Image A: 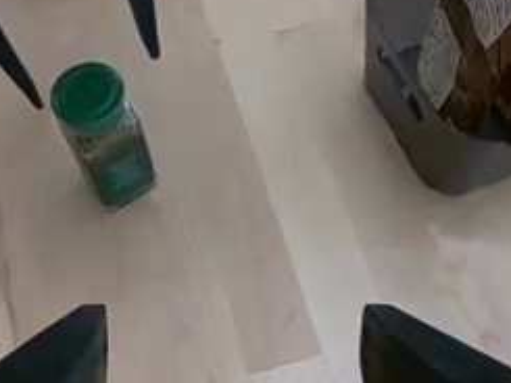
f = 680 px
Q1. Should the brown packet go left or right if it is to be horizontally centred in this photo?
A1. Left.

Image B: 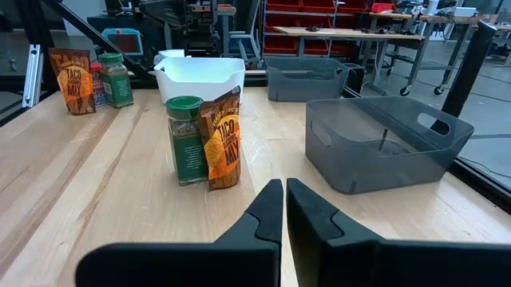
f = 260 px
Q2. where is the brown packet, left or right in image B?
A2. Left.

